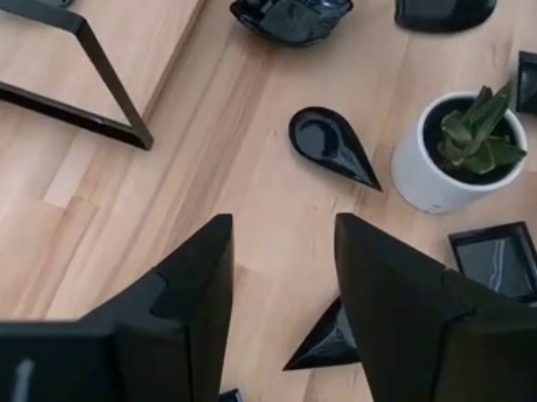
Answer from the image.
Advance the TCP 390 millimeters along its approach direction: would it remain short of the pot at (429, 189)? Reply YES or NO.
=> NO.
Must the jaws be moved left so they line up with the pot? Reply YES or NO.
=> NO.
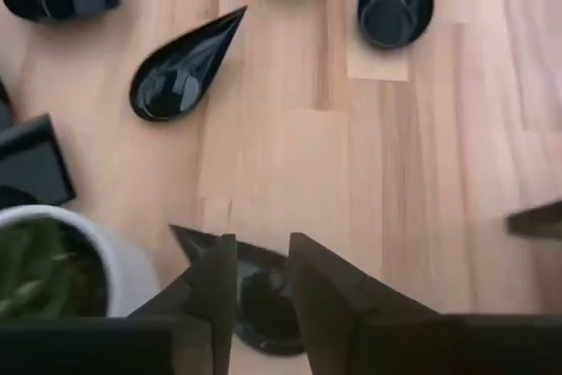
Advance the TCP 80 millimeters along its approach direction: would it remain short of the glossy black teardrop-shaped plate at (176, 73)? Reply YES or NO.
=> YES.
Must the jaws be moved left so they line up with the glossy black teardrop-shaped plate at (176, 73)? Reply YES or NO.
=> YES.
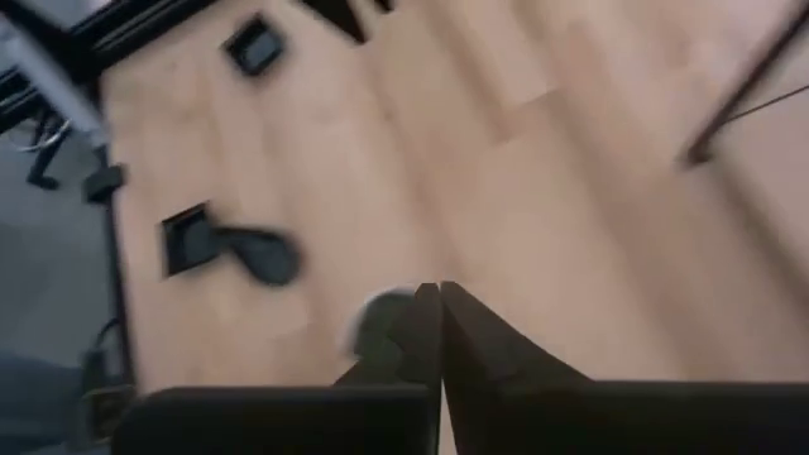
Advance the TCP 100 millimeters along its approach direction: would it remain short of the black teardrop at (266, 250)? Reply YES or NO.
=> YES.
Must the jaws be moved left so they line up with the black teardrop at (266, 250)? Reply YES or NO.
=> YES.
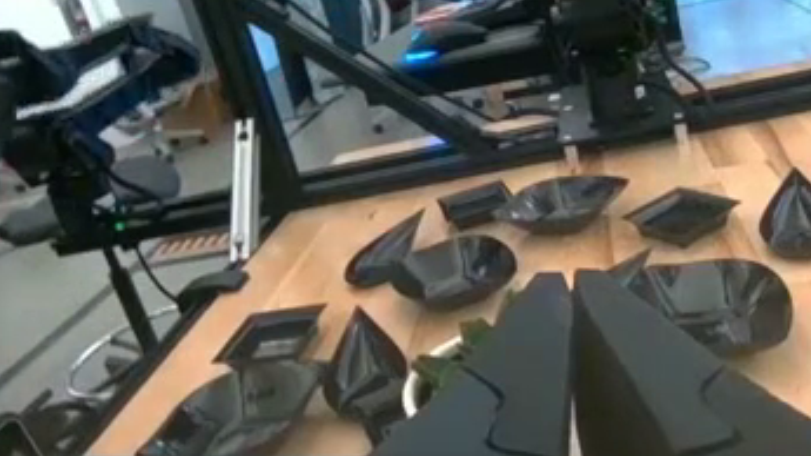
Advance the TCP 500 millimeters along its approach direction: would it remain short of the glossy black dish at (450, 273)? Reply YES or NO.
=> NO.
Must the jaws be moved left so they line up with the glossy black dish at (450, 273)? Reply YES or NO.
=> YES.
